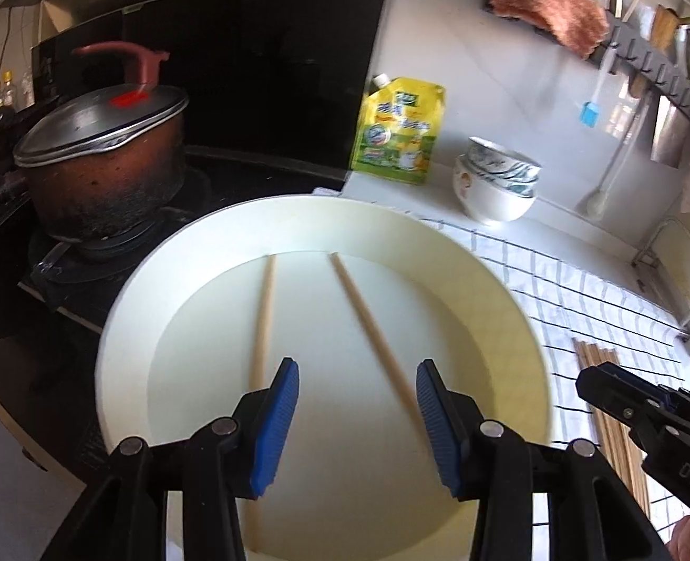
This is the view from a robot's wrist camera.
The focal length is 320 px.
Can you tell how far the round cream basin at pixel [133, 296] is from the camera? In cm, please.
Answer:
Approximately 17.7 cm.
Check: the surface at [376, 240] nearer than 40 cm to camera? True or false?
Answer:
true
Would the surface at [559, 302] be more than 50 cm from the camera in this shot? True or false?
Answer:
false
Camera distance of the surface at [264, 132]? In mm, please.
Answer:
I'd say 464 mm.
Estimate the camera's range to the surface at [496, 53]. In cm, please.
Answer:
That's 37.3 cm.
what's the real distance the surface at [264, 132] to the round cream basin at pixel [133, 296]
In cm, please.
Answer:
Approximately 37.7 cm.
